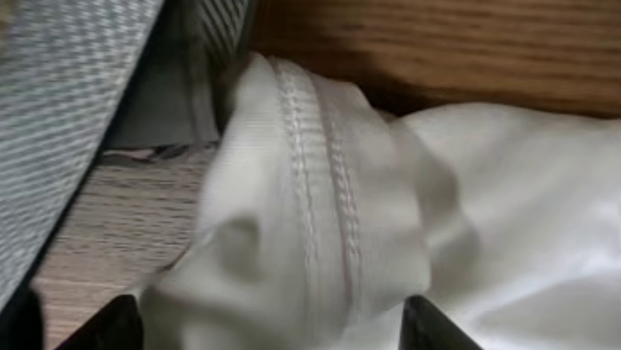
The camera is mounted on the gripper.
### To get my fingers lined up with the white cloth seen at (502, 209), which way and how far do I move sideways, in inches? A rough figure will do. Count right as positive.
+2

### Question for the scene: gripper goes 3 inches ahead in its facing direction — is the white cloth still beyond it? (yes/no)
No

